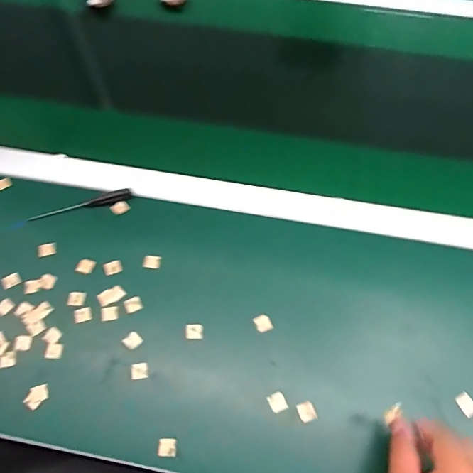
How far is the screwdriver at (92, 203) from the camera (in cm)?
52.4
